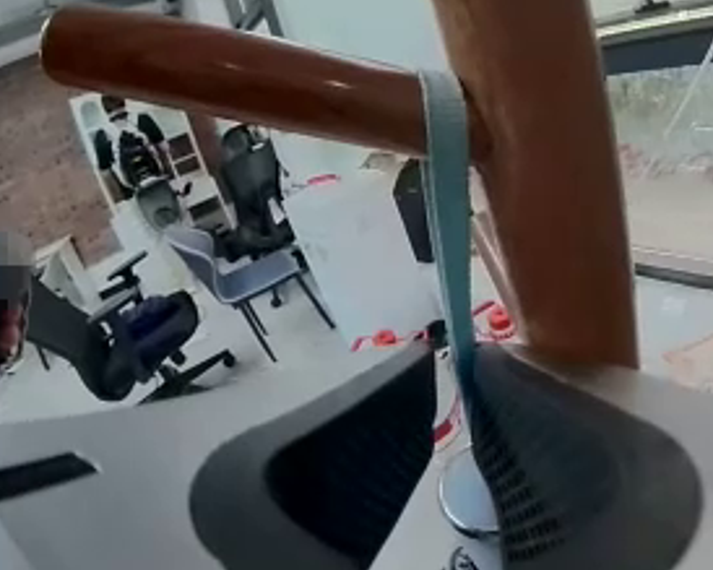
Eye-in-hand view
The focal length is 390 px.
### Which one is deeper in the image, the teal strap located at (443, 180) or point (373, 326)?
point (373, 326)

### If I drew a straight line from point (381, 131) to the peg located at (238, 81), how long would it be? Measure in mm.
approx. 33 mm

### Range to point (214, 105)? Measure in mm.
approx. 80 mm

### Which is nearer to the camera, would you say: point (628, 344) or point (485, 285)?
point (628, 344)

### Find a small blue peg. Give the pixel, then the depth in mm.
small blue peg not visible

